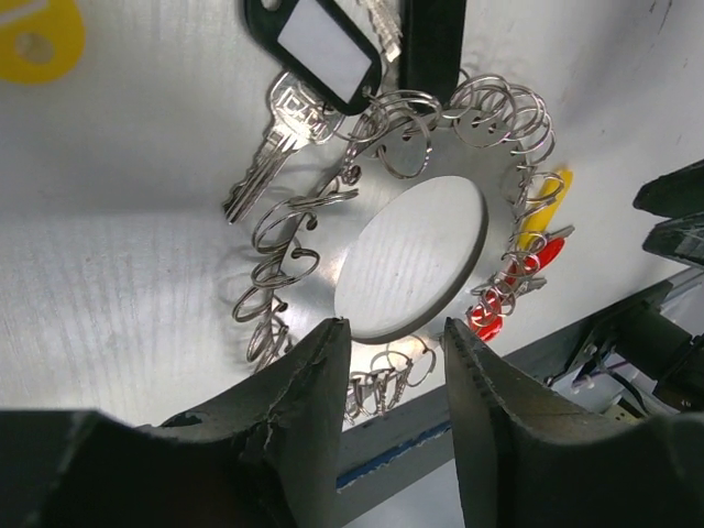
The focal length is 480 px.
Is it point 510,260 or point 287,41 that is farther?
point 510,260

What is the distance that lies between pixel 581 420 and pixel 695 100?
36.8cm

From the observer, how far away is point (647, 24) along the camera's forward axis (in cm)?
24.1

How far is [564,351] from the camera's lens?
453 millimetres

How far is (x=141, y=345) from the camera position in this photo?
16.4cm

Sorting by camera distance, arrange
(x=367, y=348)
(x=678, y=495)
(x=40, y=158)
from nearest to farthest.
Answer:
(x=678, y=495)
(x=40, y=158)
(x=367, y=348)

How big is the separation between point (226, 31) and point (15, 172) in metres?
0.060

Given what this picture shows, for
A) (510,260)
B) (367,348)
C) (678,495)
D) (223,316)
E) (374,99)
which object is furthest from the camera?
(510,260)

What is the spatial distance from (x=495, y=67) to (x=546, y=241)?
0.130 meters

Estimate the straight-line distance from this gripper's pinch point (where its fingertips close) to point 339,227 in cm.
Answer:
5.4

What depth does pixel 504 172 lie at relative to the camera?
0.731 ft

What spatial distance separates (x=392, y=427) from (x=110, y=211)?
0.768 feet

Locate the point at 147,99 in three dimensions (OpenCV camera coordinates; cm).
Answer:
(-5.1, -4.1, 12.6)

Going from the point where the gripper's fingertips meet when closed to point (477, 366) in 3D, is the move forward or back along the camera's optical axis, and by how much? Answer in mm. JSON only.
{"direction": "back", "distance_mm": 50}

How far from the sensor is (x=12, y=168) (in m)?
0.119

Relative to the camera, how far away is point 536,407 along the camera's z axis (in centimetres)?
7.7

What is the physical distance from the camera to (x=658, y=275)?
0.507 meters

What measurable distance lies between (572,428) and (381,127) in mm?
127

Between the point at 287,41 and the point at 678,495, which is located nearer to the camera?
the point at 678,495

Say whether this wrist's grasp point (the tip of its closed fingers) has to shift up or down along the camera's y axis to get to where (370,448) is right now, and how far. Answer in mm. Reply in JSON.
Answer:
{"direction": "down", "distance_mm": 101}

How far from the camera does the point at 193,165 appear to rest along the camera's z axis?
0.142m

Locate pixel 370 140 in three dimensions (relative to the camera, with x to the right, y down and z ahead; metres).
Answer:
(0.007, -0.044, 0.170)

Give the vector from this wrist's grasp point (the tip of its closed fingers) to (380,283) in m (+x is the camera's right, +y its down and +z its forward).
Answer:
(0.000, -0.011, 0.072)

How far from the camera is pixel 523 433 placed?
58 millimetres

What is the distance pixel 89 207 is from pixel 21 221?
1.5 cm

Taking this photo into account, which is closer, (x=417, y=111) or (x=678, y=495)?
(x=678, y=495)

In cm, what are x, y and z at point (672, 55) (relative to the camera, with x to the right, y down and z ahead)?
(19.5, -12.7, 27.3)
